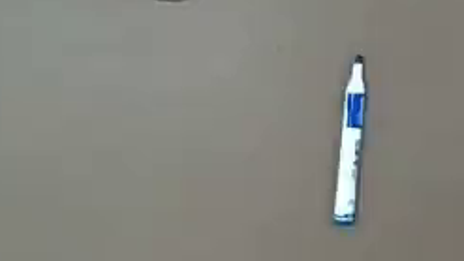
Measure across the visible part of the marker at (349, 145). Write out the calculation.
Real span ≈ 13.6 cm
Edge pixels: (343, 224), (358, 56)
Span in pixels = √((358 - 343)² + (224 - 56)²) = 169 px
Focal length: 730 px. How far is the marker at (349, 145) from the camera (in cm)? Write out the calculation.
Distance from the camera = focal length · real span / span in pixels = 730 · 13.6 / 169 = 58.7 cm
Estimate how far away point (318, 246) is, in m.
0.605
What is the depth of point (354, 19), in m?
0.585
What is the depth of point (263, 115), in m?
0.597
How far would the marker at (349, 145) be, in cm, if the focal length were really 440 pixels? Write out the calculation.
Distance from the camera = focal length · real span / span in pixels = 440 · 13.6 / 169 = 35.4 cm
